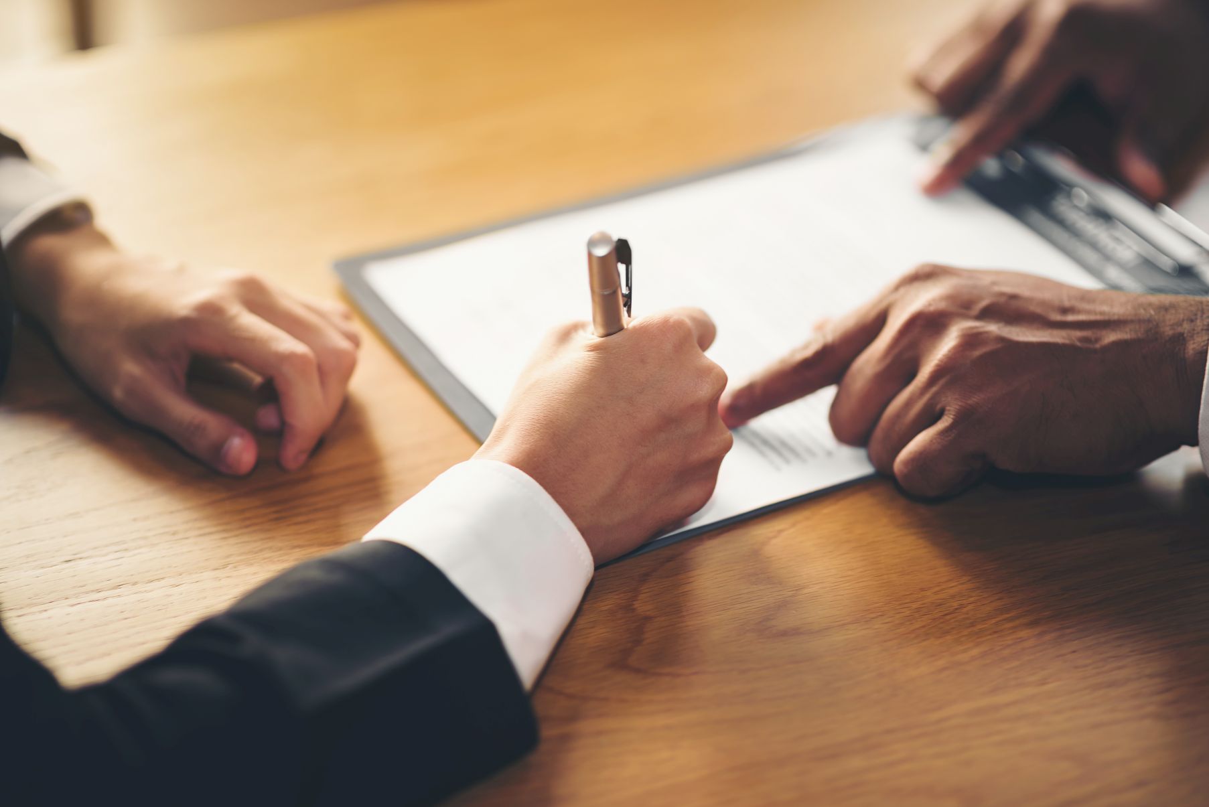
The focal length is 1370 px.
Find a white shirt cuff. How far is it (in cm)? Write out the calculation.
Position in the image: (500, 554)
Edge pixels: (434, 481), (564, 628)
Apparent span = sqrt((564 - 434)^2 + (628 - 481)^2) = 196 px
Physical span: about 7.0 cm
Depth = focal length * physical span / apparent span = 1370 * 7.0 / 196 = 48.9 cm
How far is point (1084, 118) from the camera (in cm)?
78.1
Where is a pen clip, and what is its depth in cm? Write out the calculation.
Position in the image: (629, 272)
Edge pixels: (623, 238), (629, 315)
Apparent span = sqrt((629 - 623)^2 + (315 - 238)^2) = 77 px
Physical span: about 2.9 cm
Depth = focal length * physical span / apparent span = 1370 * 2.9 / 77 = 51.6 cm
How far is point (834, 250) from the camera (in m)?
0.67
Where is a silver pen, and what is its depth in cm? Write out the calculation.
Position in the image: (609, 283)
Edge pixels: (606, 232), (611, 335)
Apparent span = sqrt((611 - 606)^2 + (335 - 232)^2) = 103 px
Physical span: about 3.8 cm
Depth = focal length * physical span / apparent span = 1370 * 3.8 / 103 = 50.5 cm
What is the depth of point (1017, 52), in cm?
76.9
